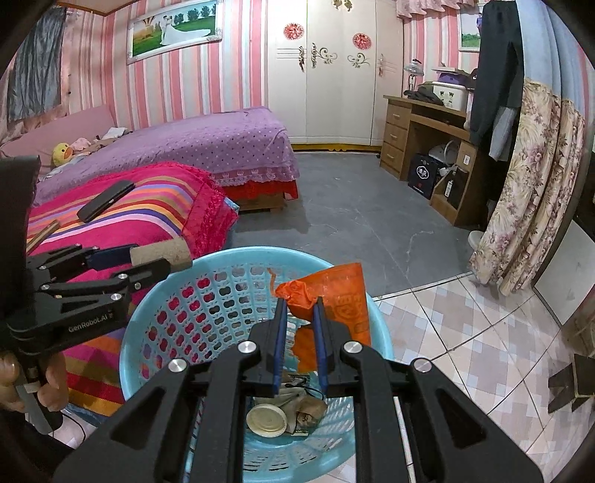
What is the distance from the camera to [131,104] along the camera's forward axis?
2026mm

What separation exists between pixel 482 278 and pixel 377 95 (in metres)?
2.270

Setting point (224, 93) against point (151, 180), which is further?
point (224, 93)

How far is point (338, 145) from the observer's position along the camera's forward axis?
2.429 meters

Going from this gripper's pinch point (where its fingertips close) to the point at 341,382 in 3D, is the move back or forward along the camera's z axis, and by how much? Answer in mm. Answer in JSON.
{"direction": "back", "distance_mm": 68}

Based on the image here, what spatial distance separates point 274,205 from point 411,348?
98.2 centimetres

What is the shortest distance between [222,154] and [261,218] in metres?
0.428

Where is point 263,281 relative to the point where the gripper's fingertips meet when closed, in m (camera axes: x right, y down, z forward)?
(-0.046, 0.011, 0.160)

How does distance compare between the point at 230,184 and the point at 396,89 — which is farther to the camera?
the point at 396,89

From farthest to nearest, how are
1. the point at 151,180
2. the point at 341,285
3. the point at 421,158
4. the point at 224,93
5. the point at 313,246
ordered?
the point at 224,93 > the point at 421,158 > the point at 313,246 > the point at 151,180 > the point at 341,285

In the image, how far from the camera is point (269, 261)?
0.275 meters

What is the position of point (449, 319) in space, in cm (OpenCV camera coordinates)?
(59.9, 29.8, 72.5)

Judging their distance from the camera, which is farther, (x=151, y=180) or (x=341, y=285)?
(x=151, y=180)

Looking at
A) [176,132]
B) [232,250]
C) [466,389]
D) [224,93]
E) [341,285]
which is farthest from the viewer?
[224,93]

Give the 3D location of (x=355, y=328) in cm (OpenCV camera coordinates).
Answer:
(3.2, 4.7, 11.8)

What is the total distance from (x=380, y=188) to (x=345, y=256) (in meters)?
0.917

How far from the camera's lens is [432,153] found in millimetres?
1547

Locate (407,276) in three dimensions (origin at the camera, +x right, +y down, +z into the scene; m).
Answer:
(0.481, 0.143, 0.922)

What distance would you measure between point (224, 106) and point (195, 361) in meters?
3.001

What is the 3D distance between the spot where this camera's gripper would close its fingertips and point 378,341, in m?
0.094

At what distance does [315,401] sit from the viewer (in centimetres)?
28.8

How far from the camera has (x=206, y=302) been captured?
274mm

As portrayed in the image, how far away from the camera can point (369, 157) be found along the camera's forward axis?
2321 mm

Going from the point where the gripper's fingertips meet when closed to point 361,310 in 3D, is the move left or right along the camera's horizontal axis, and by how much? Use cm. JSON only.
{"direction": "right", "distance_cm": 3.4}

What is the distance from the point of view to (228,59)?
204.7 centimetres

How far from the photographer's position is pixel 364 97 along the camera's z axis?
210.6cm

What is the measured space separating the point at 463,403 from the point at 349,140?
2.727 meters
